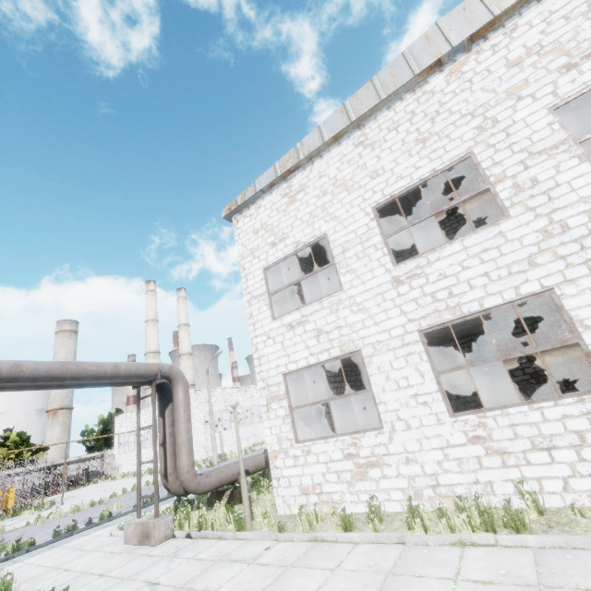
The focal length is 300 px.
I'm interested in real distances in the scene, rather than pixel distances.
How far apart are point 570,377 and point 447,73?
12906 mm

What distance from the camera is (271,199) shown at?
1171 centimetres

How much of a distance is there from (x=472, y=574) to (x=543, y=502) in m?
2.49

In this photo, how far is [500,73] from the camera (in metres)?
7.68

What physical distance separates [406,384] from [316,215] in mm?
6104

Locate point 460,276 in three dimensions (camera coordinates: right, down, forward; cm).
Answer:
(406, -47, 729)

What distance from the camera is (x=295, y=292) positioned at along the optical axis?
14320 mm

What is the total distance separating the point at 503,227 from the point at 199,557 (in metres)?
10.6

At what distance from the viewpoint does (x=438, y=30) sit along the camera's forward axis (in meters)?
8.63

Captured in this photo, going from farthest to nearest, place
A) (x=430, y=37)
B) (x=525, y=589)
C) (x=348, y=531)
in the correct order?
(x=430, y=37) → (x=348, y=531) → (x=525, y=589)

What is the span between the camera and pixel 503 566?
4238mm

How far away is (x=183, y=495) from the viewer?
1079 centimetres

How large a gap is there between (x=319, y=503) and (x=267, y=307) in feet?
19.8

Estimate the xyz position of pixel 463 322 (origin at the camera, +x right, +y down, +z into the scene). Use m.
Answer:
(6.08, 0.99, 10.73)

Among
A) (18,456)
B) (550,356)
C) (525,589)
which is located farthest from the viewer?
(18,456)

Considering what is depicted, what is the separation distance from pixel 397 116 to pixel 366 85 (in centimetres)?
171

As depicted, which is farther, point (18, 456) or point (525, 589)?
point (18, 456)

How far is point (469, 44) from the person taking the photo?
8289 millimetres

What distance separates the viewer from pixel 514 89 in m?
7.42

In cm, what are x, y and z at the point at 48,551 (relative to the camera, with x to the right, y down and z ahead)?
(-876, 909, 1048)

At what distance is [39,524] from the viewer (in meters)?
16.4

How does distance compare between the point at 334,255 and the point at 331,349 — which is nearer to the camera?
the point at 331,349

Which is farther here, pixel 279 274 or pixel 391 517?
pixel 279 274
